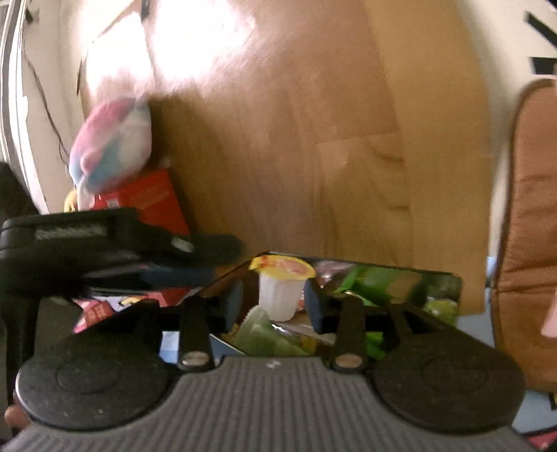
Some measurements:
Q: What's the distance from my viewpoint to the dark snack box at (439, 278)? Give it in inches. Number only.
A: 6.6
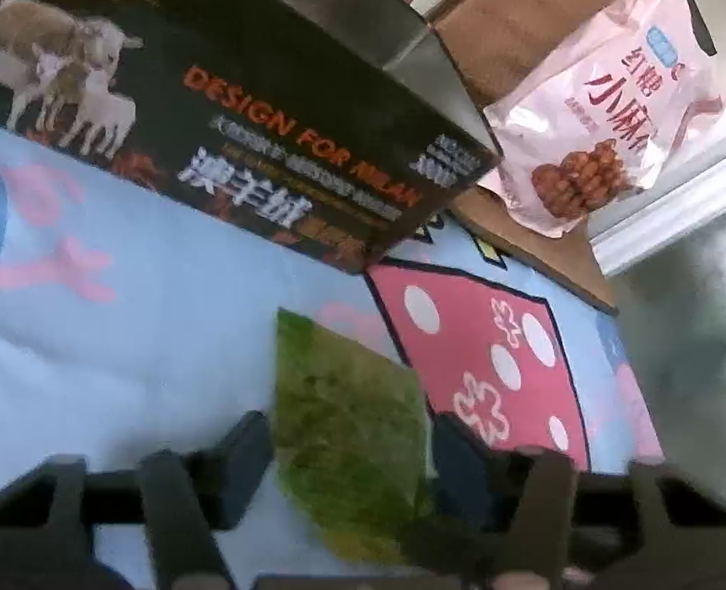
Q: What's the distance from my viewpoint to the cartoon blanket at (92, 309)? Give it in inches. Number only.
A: 5.5
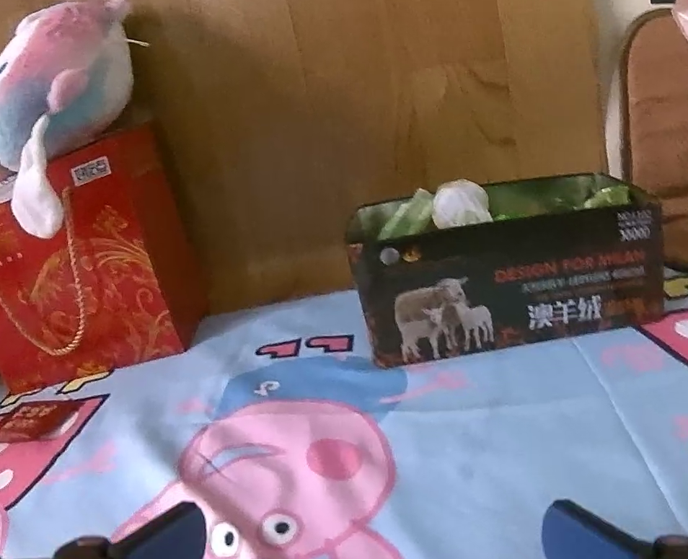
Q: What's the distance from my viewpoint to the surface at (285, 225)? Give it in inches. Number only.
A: 20.3
